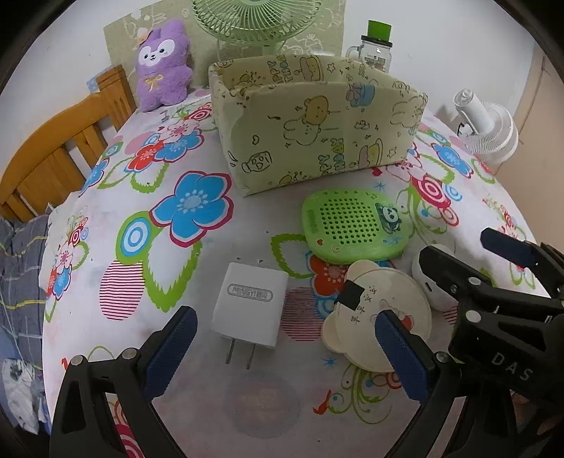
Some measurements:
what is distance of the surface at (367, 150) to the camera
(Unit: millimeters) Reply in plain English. From the lens, the surface at (367, 150) is about 184mm away.
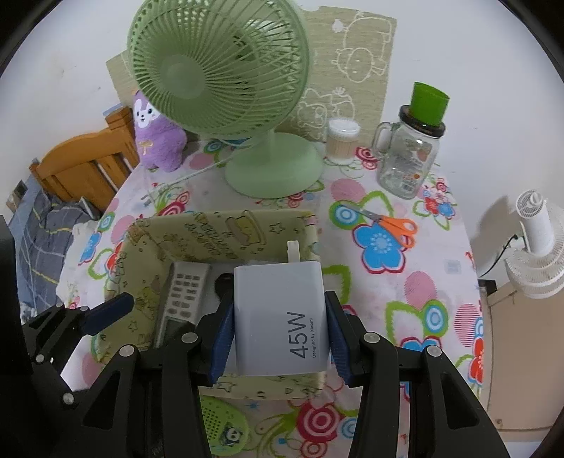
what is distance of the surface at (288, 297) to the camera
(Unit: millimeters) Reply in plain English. From the lens, the surface at (288, 297) is about 101mm away.
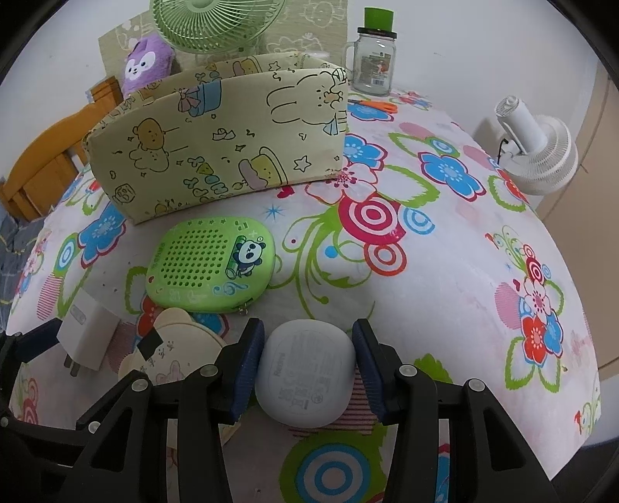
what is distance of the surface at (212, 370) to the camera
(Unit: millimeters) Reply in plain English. From the lens, the surface at (212, 370) is about 73mm away.
